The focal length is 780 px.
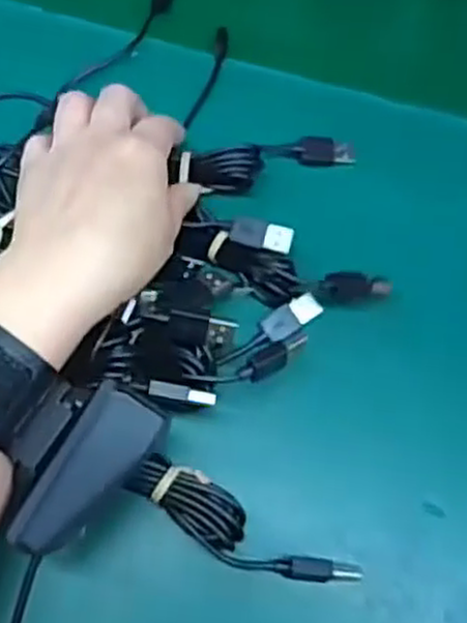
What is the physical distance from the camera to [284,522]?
0.383m

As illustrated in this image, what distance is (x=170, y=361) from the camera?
1.176 ft

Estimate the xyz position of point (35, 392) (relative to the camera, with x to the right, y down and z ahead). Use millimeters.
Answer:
(-74, 30, 293)

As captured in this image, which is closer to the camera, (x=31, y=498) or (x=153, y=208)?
(x=31, y=498)

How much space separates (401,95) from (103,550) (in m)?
0.327

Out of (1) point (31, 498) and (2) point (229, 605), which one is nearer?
(1) point (31, 498)

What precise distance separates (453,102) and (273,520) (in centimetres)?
28.7

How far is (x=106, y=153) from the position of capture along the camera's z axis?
335 mm

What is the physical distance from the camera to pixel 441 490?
0.390 m

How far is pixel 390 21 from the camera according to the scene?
1.603 ft

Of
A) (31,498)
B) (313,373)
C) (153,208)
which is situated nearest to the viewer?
(31,498)

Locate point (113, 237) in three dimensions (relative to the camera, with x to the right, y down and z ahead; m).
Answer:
(-0.049, -0.030, 0.311)

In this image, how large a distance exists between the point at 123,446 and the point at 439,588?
0.159m

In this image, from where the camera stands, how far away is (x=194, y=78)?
44.1 cm

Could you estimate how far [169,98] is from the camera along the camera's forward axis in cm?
43.7

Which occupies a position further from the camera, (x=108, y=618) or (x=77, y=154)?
(x=108, y=618)

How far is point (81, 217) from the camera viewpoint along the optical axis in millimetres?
315

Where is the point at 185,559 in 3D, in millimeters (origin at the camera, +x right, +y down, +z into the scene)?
(-23, 113, 379)

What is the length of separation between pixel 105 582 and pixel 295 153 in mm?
233

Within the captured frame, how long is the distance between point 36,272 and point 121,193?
1.96 inches

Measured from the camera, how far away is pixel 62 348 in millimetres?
304

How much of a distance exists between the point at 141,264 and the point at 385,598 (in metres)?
0.180

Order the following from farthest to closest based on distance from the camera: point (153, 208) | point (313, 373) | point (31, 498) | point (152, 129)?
1. point (313, 373)
2. point (152, 129)
3. point (153, 208)
4. point (31, 498)
